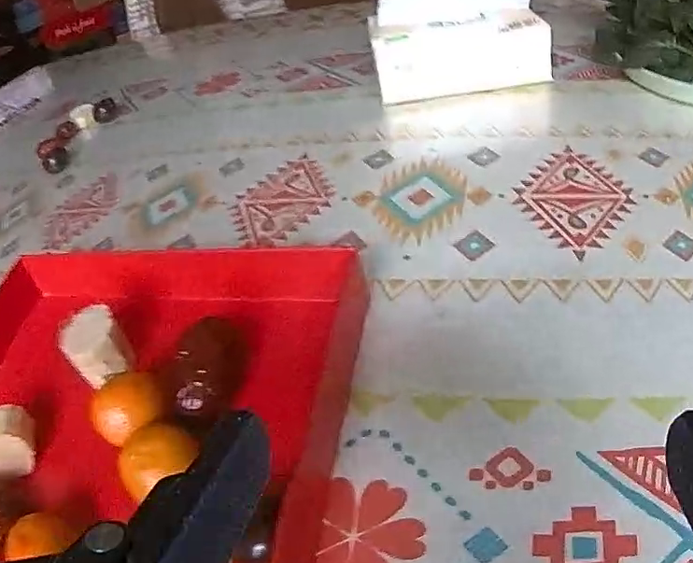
Along the viewing direction, how far away is the patterned table @ (566,284)? Answer: 26.9 cm
Does the camera see pixel (516,269) at a greater distance than the red rectangular tray @ (295,527)? (yes/no) Answer: Yes
Distance of pixel (453,236) from the lens? Answer: 31.3 cm
Is pixel (26,61) located more distant from the camera compared to pixel (120,257)? (yes/no) Answer: Yes
Along the viewing direction, how far away is pixel (6,79)? Answer: 280.3 cm
delta depth pixel (36,31) vs pixel (351,133)? Answer: 257.1 cm
Straight-line distance, pixel (516,269) to the red rectangular tray @ (295,527)? Answer: 17.1 cm
